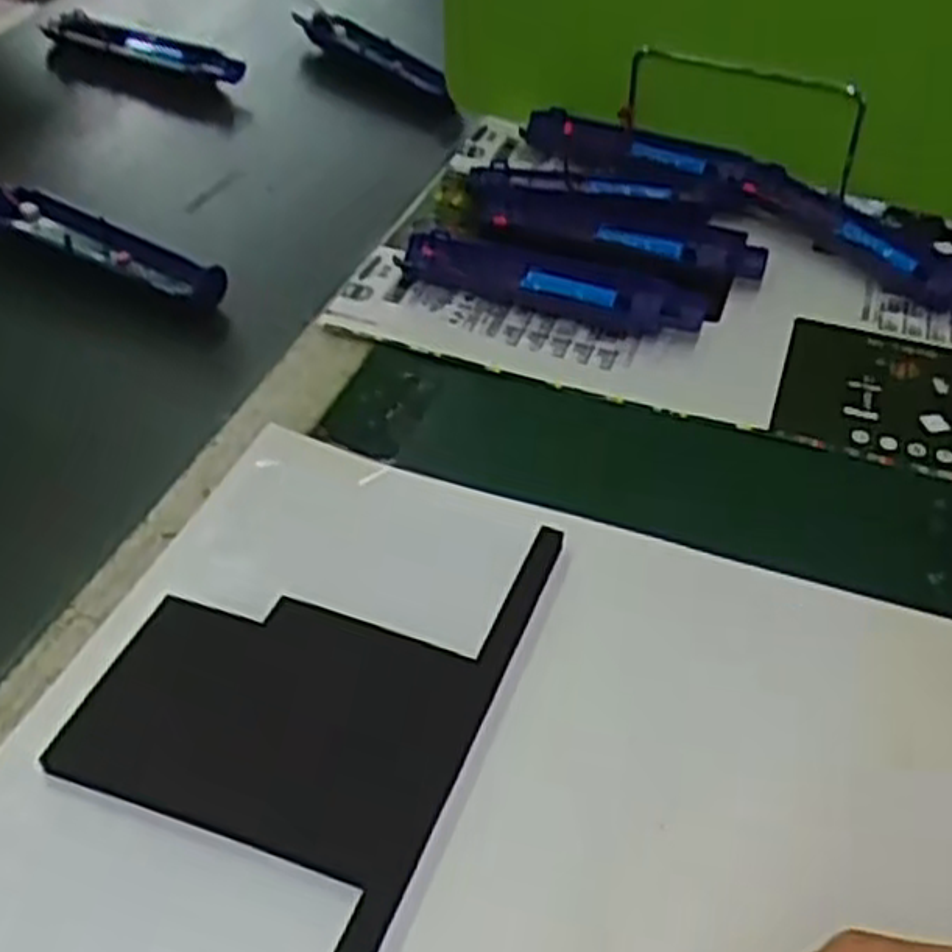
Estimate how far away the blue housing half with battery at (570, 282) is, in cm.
58.7
